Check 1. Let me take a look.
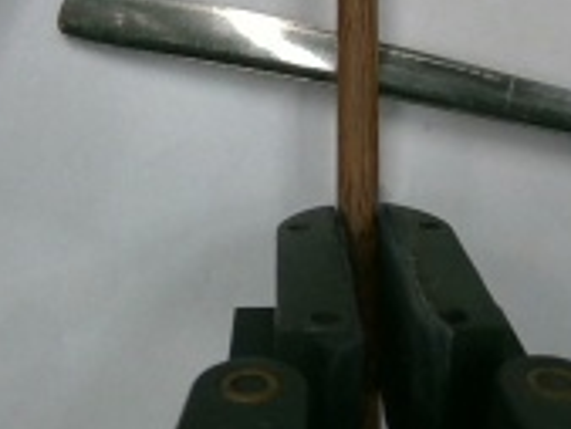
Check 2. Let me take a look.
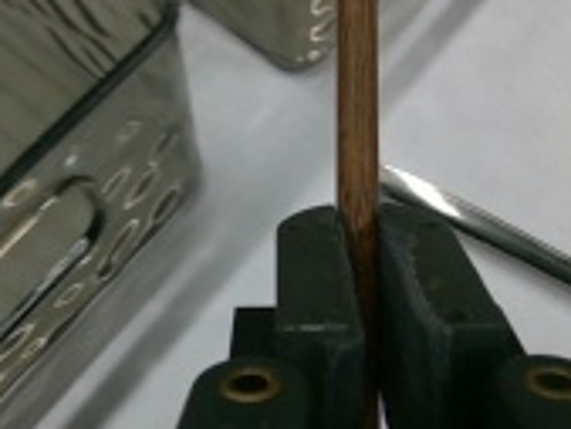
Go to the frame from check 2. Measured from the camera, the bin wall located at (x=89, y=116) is 130 mm away.
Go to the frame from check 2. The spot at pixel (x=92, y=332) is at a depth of 191 mm.
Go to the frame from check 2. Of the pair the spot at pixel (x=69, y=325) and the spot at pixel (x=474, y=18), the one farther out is the spot at pixel (x=474, y=18).
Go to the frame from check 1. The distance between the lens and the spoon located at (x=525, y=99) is 113 mm.
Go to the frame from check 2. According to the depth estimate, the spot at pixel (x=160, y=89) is 147 mm from the camera.
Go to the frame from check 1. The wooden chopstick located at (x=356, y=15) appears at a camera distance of 114 mm.
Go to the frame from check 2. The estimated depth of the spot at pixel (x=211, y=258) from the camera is 198 mm.
